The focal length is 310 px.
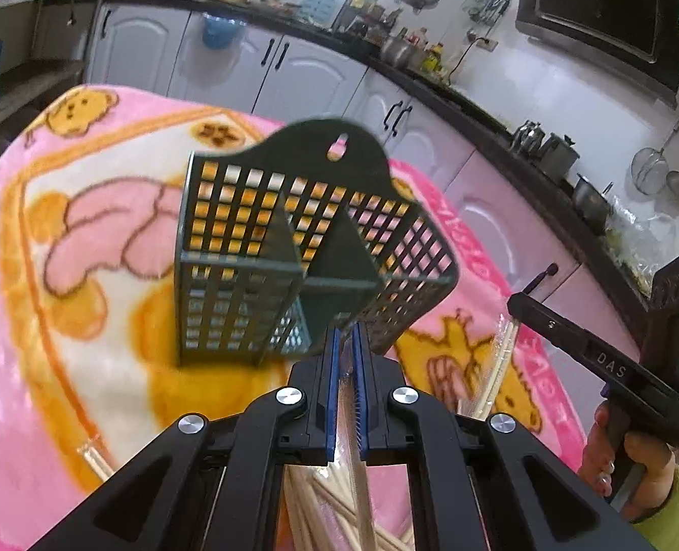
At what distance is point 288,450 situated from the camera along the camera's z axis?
0.065 meters

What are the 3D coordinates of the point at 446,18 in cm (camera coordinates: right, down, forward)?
(66.3, -157.6, 135.3)

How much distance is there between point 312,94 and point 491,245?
3.454 ft

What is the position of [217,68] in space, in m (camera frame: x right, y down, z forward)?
(-0.511, -0.855, 1.012)

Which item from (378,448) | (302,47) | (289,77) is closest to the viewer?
(378,448)

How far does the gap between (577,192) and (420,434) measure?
71.3 centimetres

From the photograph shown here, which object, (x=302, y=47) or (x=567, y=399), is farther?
(x=302, y=47)

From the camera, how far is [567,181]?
2.933ft

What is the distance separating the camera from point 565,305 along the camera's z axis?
0.448 metres

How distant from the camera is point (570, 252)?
44.5 cm

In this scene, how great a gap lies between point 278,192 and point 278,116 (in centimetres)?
128.8

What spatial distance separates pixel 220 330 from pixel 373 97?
1.219 metres

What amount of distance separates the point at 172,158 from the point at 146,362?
0.271 metres

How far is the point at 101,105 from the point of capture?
0.331 m

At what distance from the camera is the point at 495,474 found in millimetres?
52

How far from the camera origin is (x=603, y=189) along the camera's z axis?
0.759 m

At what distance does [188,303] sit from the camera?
5.83 inches

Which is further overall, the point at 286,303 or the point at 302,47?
the point at 302,47

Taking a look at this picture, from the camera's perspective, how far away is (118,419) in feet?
0.466

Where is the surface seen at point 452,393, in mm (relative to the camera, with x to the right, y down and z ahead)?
(112, 119, 281)

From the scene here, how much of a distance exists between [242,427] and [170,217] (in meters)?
0.267

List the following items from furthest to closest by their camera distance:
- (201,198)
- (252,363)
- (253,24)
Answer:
1. (253,24)
2. (252,363)
3. (201,198)
